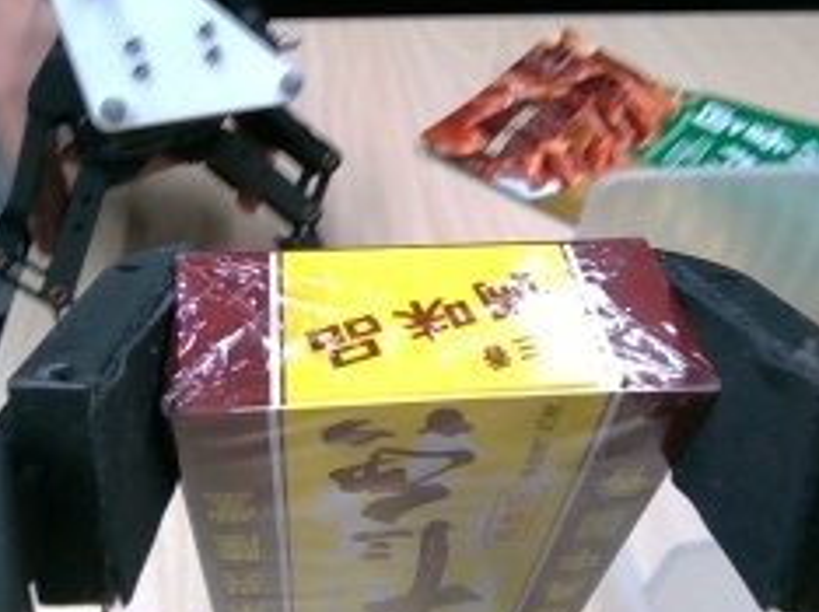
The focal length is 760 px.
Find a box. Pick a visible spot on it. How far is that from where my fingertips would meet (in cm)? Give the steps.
Where the fingertips would meet: at (402, 285), depth ≈ 11.2 cm
Box: at (439, 400), depth ≈ 7.3 cm
Ahead = object depth - fingertip depth = 7.3 - 11.2 = -3.9 cm
Right of the fingertips ≈ 0.0 cm
Down from the fingertips ≈ 0.9 cm
Distance = sqrt(ahead^2 + right^2 + down^2) = sqrt((-3.9)^2 + 0.0^2 + 0.9^2) = 4.0 cm
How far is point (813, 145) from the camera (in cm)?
40.5
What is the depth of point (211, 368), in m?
0.07
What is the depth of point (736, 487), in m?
0.07
